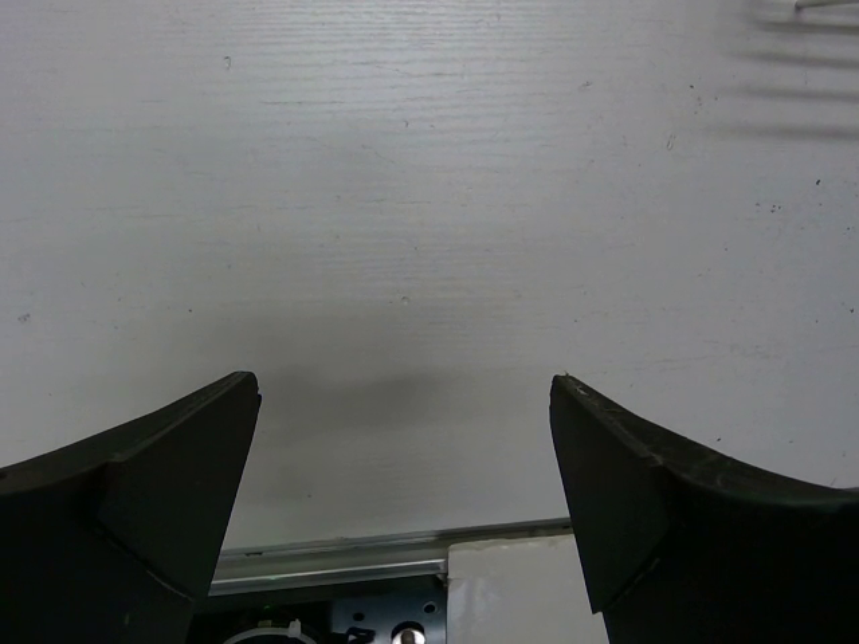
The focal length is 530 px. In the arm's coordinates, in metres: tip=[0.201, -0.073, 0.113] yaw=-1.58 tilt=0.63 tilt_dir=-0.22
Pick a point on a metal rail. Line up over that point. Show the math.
Metal rail: at (349, 552)
Going straight down, the gripper lands at: (376, 303)
Gap right in the image ≈ -0.018 m
Gap up in the image ≈ -0.142 m
Image right, in the arm's axes = (cos(yaw), sin(yaw)) = (cos(-1.58), sin(-1.58)) = (-0.009, -1.000)
Image up, in the arm's axes = (-sin(yaw), cos(yaw)) = (1.000, -0.009)
Move = gap right · image right + gap up · image up = -0.018 · (-0.009, -1.000) + (-0.142) · (1.000, -0.009) = (-0.142, 0.019) m
New position = tip + move = (0.201, -0.073) + (-0.142, 0.019) = (0.059, -0.054) m
Length of the move = √((-0.142)² + 0.019²) = 0.143 m
Lined up already (within 0.02 m)? 0.143 ≥ 0.02, so no
